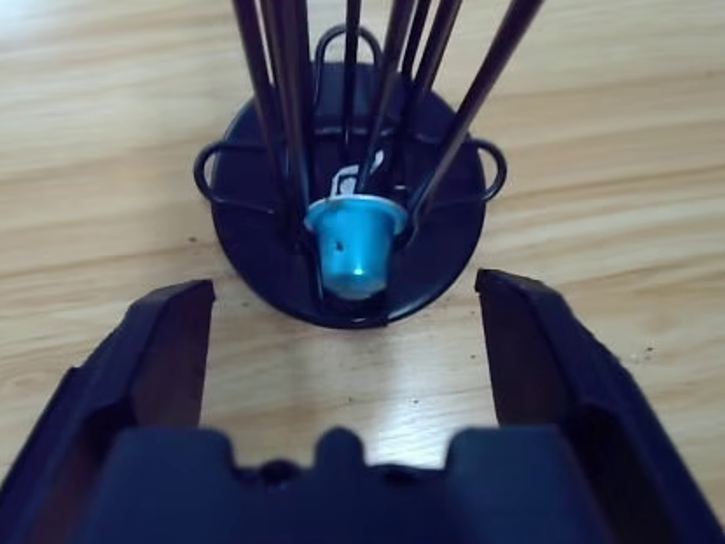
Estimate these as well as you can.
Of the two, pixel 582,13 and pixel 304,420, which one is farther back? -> Pixel 582,13, it's more distant.
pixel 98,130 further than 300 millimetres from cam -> No
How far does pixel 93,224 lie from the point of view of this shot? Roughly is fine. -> I'd estimate 207 millimetres.
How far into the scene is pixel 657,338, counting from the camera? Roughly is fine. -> Roughly 218 millimetres from the viewpoint.
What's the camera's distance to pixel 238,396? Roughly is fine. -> Pixel 238,396 sits about 198 millimetres away.
